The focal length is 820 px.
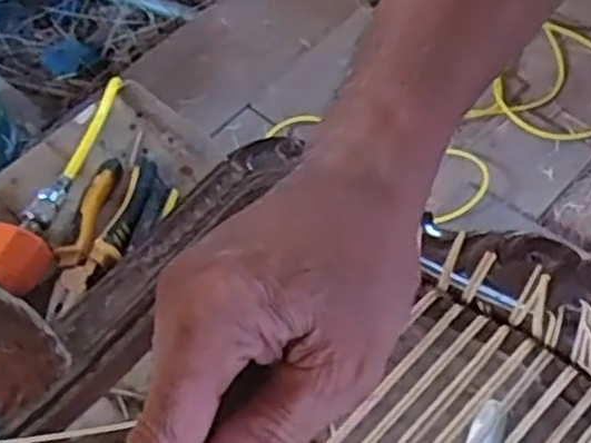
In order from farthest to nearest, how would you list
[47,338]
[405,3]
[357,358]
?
[47,338]
[405,3]
[357,358]

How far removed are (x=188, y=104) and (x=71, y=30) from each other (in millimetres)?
446

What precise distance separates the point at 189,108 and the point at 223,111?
7.0 centimetres

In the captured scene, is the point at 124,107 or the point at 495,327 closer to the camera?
the point at 495,327

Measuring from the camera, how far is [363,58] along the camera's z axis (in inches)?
12.66

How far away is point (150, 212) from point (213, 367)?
1.371 ft

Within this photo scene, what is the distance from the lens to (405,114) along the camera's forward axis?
0.979ft

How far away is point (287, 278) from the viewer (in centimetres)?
27.1

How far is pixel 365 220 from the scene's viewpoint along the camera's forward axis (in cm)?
28.2

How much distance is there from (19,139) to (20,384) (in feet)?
4.207

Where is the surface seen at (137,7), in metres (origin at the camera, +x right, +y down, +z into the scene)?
(-0.392, -0.532, 2.053)

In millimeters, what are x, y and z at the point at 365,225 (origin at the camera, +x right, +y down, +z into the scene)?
(24, 1, 282)

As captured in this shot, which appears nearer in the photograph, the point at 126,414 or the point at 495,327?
the point at 495,327

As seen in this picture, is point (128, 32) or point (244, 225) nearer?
point (244, 225)

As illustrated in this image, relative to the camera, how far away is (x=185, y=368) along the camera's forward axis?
263 millimetres

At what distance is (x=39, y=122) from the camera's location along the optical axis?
173.3cm

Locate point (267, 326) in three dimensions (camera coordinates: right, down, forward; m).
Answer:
(-0.009, 0.034, 0.268)

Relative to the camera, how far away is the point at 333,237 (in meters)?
0.277

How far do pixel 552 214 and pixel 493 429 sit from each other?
3.982 feet

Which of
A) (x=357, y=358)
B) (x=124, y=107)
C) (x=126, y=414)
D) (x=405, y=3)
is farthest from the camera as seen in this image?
(x=124, y=107)

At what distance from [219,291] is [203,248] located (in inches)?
0.94

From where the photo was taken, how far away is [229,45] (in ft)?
6.204

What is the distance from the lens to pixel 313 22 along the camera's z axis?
1880mm
